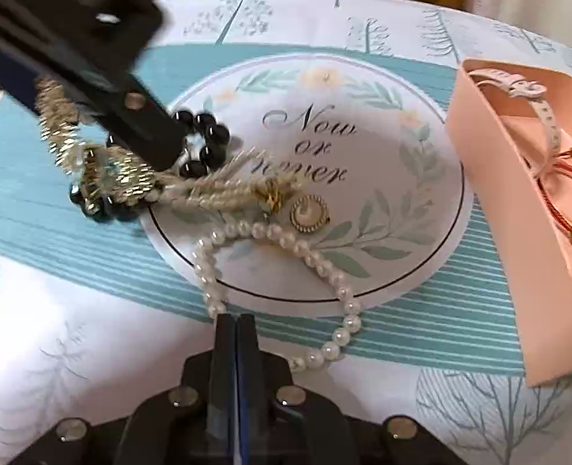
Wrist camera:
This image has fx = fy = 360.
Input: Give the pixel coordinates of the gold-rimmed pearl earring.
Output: x=310, y=214
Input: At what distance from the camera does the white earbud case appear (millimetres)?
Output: no white earbud case in this image
